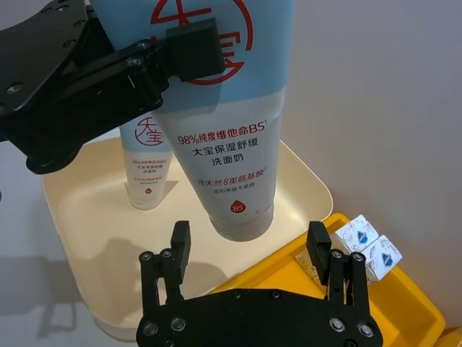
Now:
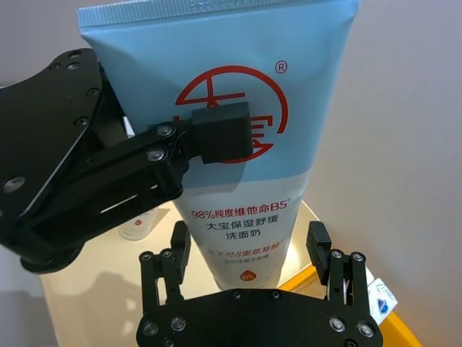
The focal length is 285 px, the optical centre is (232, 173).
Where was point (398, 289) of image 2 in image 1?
[403, 246]
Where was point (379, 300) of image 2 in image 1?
[383, 254]
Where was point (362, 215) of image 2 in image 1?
[365, 173]
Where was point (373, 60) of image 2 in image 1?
[372, 12]
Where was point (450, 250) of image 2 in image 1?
[452, 200]
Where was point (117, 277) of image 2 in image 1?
[127, 242]
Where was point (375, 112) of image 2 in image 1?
[375, 66]
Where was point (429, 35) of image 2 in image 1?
out of view
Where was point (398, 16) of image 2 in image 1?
out of view
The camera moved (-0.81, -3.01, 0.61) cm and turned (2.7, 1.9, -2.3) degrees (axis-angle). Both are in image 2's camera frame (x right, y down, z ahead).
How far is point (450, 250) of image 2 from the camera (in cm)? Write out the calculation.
Same point in image 1: (452, 200)
Lens distortion: small
Without the rotation = (452, 200) rotated by (-2.7, -1.9, 2.3) degrees = (437, 221)
Shift in y = 221 - 250 = -29 px
Pixels from centre = 221 - 173 = 48 px
Depth = (focal length * move down - pixels from centre * move ahead) / shift = (285 * (-3.01) - 48 * 0.61) / (-29) = (-857.85 - 29.28) / (-29) = -887.13 / (-29) = 30.6 cm
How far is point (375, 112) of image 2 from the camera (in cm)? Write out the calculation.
Same point in image 1: (375, 66)
Lens distortion: small
Without the rotation = (375, 66) rotated by (-2.7, -1.9, 2.3) degrees = (365, 88)
Shift in y = 88 - 112 = -24 px
Pixels from centre = 88 - 173 = -85 px
Depth = (focal length * move down - pixels from centre * move ahead) / shift = (285 * (-3.01) - (-85) * 0.61) / (-24) = (-857.85 - (-51.85)) / (-24) = -806 / (-24) = 33.6 cm
